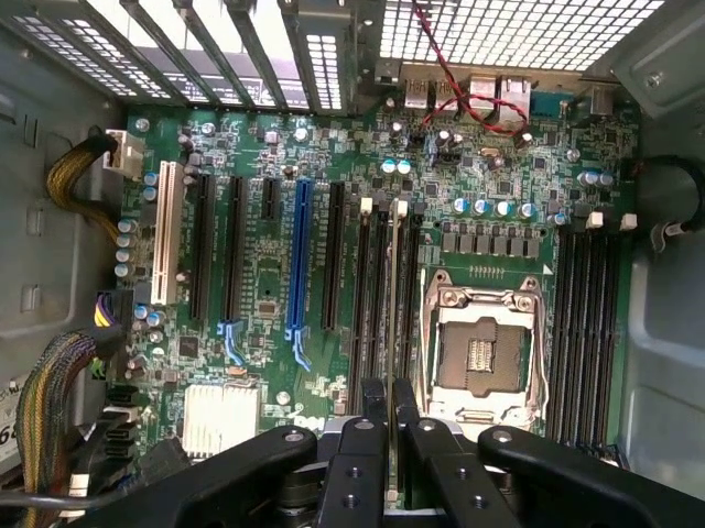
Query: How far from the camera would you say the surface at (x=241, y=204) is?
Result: approximately 10.2 inches
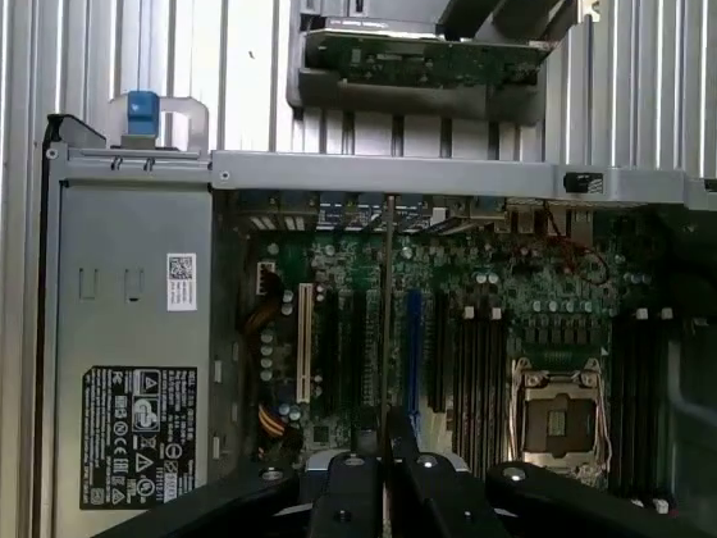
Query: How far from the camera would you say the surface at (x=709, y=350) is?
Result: approximately 14.5 inches
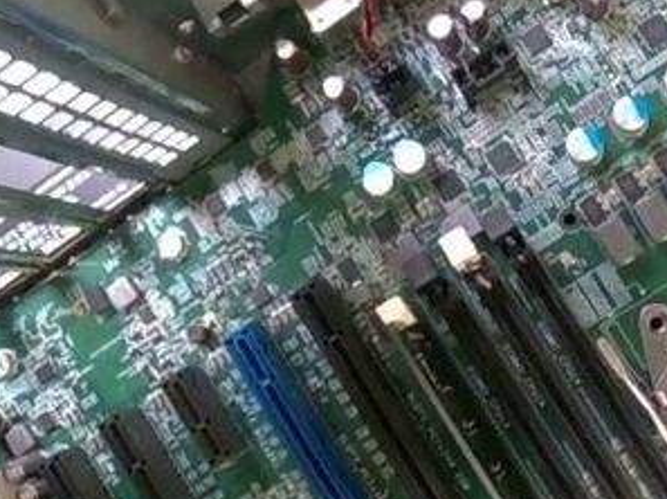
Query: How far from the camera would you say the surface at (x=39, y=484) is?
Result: approximately 9.3 inches
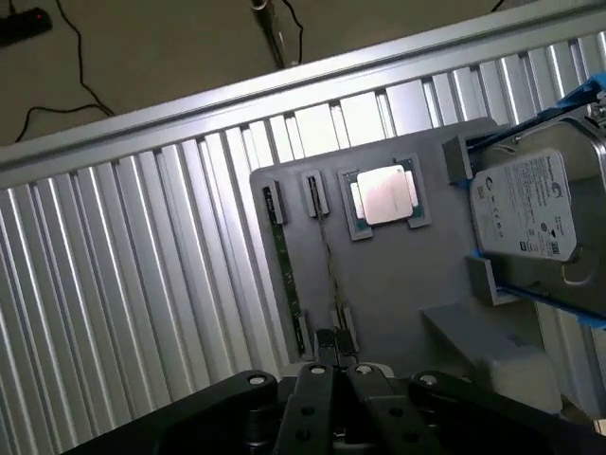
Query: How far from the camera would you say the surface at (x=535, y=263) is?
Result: approximately 8.8 inches
